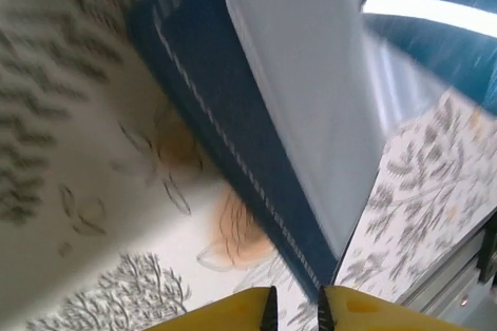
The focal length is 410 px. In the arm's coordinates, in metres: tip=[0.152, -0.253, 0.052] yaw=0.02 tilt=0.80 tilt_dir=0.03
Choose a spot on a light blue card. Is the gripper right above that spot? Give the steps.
Light blue card: at (466, 27)
Spot straight below the gripper: (201, 234)
Offset right in the image ≈ 0.091 m
Offset up in the image ≈ 0.049 m
Image right, in the arm's axes = (cos(yaw), sin(yaw)) = (cos(0.02), sin(0.02)) = (1.000, 0.020)
Image up, in the arm's axes = (-sin(yaw), cos(yaw)) = (-0.020, 1.000)
Move = offset right · image right + offset up · image up = 0.091 · (1.000, 0.020) + 0.049 · (-0.020, 1.000) = (0.090, 0.051) m
New position = tip + move = (0.152, -0.253) + (0.090, 0.051) = (0.242, -0.202) m
Distance to move = √(0.090² + 0.051²) = 0.103 m
Lined up (within 0.02 m)? 0.103 ≥ 0.02, so no
